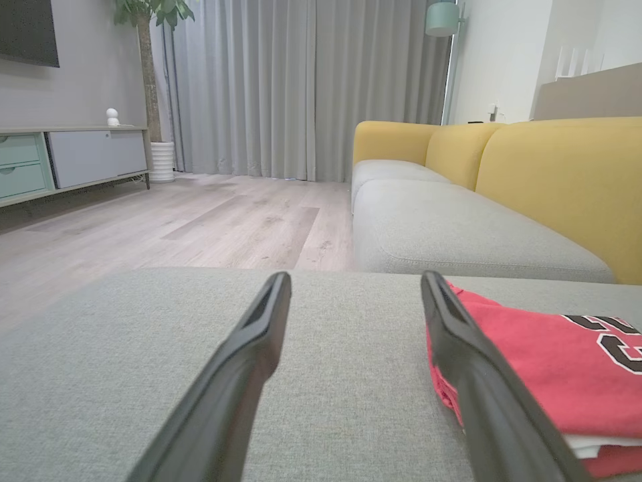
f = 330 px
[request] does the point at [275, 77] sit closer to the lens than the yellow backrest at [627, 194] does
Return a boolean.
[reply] false
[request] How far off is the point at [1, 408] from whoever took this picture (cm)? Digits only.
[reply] 25.0
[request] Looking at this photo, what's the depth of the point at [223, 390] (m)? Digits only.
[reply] 0.065
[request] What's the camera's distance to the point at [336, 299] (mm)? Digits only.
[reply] 397
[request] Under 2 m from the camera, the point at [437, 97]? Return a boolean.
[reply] false
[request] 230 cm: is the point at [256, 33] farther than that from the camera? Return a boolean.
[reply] true
